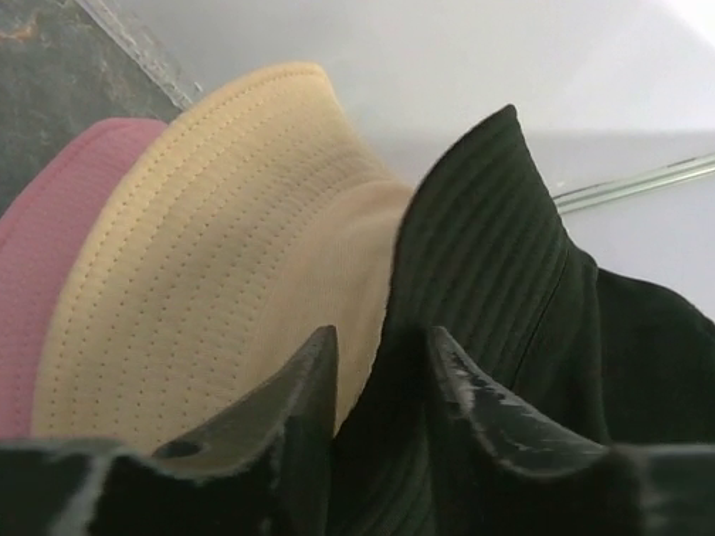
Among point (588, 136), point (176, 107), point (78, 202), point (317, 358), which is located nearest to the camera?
point (317, 358)

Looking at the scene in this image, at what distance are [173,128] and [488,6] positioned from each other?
45.6 cm

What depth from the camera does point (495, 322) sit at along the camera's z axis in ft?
0.531

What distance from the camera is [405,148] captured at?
2.472 ft

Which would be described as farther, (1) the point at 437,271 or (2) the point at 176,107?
(2) the point at 176,107

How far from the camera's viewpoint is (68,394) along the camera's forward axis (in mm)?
164

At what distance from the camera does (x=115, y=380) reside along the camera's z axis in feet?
0.554

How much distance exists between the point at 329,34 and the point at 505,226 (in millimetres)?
434

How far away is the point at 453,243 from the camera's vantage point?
0.149 m

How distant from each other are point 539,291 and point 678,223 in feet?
3.275

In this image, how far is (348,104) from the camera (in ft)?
2.095

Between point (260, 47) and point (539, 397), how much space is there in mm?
468

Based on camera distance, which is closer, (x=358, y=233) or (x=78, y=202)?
(x=358, y=233)

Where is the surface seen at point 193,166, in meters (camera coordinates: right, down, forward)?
(-0.054, -0.034, 0.185)

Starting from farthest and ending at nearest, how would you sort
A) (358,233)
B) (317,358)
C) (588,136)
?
(588,136), (358,233), (317,358)

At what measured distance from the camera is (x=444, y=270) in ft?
0.481

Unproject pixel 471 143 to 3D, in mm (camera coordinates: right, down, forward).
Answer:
(33, -36, 157)

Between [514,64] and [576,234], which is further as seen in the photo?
[576,234]

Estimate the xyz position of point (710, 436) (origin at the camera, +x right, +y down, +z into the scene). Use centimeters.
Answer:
(11.9, 5.7, 18.0)

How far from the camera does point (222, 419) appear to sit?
0.290 feet

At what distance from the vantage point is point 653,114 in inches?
31.29

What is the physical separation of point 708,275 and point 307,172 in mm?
1022

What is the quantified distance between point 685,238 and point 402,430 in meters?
1.060
